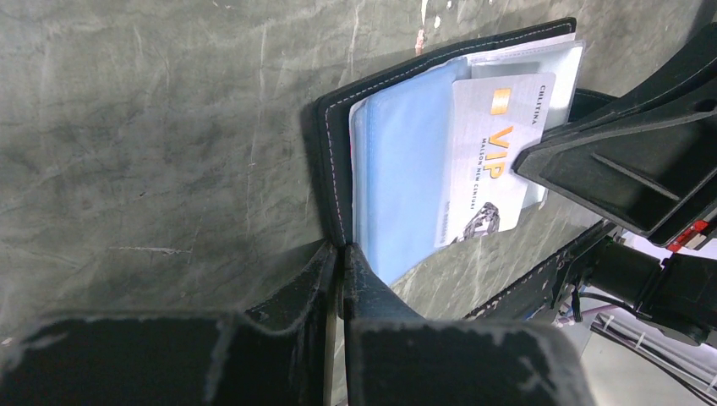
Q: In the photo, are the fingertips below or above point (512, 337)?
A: Above.
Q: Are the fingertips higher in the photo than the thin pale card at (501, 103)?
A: No.
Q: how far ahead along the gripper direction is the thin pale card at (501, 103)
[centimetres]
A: 5.7 cm forward.
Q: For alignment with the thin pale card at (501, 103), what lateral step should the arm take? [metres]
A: 0.070 m to the right.
